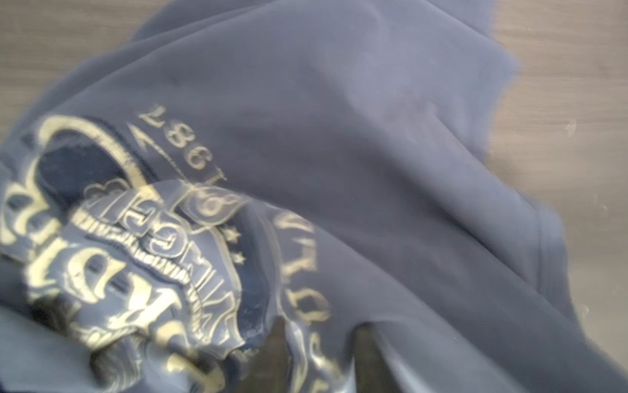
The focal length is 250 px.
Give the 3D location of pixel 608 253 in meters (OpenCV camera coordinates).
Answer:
(0.302, 0.055, 0.260)

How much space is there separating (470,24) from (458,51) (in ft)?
0.080

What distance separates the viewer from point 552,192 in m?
0.238

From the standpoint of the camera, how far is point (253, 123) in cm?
17.0

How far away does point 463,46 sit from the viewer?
0.199 meters

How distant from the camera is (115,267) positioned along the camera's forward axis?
0.124 metres

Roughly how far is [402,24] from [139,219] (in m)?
0.209

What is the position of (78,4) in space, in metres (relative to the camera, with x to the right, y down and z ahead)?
(-0.147, -0.112, 0.155)

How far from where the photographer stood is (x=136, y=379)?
0.132 metres

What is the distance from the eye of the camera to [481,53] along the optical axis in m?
0.204

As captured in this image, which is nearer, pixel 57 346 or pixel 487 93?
pixel 57 346

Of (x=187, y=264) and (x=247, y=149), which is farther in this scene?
(x=247, y=149)

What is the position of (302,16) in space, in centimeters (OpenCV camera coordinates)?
(-0.7, -11.4, 16.9)

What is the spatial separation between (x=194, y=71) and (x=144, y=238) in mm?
101

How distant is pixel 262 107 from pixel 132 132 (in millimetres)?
80

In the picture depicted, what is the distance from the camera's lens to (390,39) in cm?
18.4

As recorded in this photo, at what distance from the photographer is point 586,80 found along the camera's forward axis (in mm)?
233

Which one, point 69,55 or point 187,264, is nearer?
point 187,264

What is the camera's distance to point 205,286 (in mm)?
125

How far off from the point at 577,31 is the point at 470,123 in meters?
0.141

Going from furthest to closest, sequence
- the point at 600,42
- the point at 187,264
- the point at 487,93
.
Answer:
1. the point at 600,42
2. the point at 487,93
3. the point at 187,264

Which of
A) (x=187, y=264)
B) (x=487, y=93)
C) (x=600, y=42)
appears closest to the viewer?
(x=187, y=264)

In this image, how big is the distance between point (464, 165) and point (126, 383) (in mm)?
258
